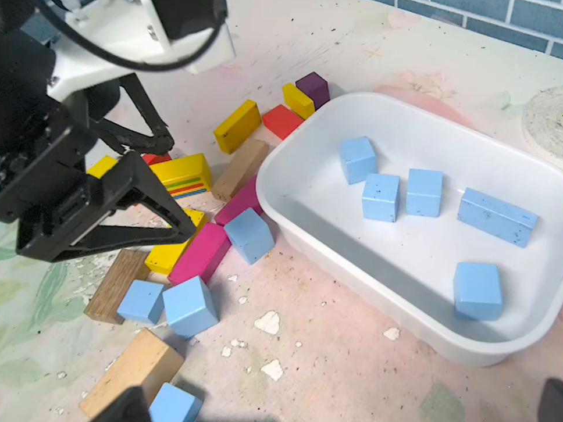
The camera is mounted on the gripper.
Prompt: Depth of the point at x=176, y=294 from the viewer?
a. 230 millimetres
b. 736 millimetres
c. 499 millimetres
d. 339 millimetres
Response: d

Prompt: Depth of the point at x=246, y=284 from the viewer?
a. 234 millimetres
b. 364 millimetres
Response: b

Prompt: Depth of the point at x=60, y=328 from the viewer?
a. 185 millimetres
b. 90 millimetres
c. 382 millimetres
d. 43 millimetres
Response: c

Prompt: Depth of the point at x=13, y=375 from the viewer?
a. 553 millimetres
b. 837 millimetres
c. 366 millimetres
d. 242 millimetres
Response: c

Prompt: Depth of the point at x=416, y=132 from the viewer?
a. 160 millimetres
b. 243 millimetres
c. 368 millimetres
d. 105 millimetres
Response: c

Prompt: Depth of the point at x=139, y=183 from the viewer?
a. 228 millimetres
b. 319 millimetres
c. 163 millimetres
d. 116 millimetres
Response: a

